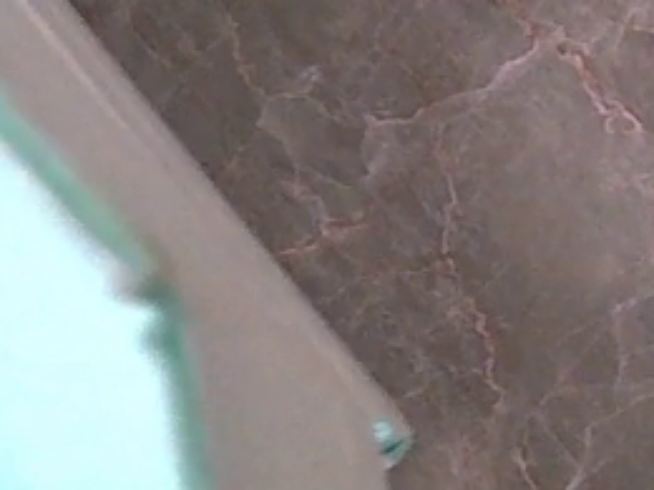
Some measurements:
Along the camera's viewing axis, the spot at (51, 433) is 22.1cm out.
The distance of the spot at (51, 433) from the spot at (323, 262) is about 7.2cm.
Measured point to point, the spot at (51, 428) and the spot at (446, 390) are 8.8cm apart.
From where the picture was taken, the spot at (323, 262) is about 21.0cm away.
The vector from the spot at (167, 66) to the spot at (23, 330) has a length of 6.8cm.
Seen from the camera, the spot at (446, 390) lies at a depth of 20.1cm.
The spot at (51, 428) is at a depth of 22.1cm.
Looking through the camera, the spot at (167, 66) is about 22.5cm away.
